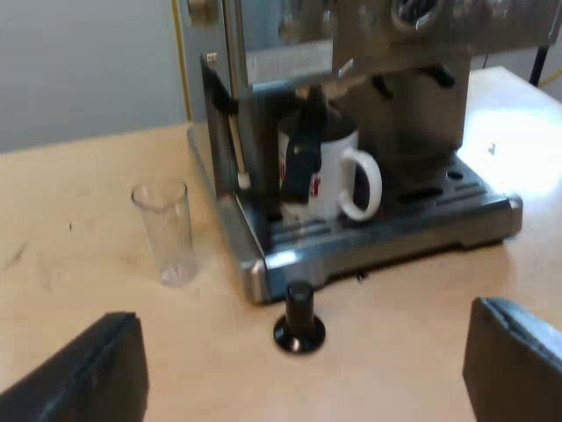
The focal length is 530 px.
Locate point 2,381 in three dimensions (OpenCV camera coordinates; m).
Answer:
(-0.256, 0.140, 0.481)

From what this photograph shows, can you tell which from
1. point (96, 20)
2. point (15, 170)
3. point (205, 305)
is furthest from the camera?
point (96, 20)

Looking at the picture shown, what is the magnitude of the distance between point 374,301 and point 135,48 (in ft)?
2.735

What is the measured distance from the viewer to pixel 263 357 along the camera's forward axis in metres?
0.496

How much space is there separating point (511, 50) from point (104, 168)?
52.8 cm

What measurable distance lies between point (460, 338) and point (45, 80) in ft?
3.215

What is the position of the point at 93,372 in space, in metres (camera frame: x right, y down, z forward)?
(-0.033, 0.025, 0.092)

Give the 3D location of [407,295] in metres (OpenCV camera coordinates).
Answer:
(0.123, 0.074, 0.553)

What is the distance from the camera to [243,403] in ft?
1.509

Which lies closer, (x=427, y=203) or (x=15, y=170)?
(x=427, y=203)

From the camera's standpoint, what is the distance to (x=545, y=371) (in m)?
0.088

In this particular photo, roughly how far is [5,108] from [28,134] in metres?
0.067

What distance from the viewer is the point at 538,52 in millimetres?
1339

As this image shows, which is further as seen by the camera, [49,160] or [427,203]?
[49,160]

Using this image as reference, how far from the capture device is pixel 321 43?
407 mm

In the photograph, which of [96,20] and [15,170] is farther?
[96,20]

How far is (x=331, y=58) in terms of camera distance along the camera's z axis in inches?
16.45

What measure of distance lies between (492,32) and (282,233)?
264 millimetres

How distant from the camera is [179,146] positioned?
30.79 inches

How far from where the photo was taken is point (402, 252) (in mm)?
565

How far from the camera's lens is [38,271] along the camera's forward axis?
58.7cm

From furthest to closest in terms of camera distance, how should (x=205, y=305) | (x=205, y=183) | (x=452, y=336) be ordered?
(x=205, y=183) → (x=205, y=305) → (x=452, y=336)
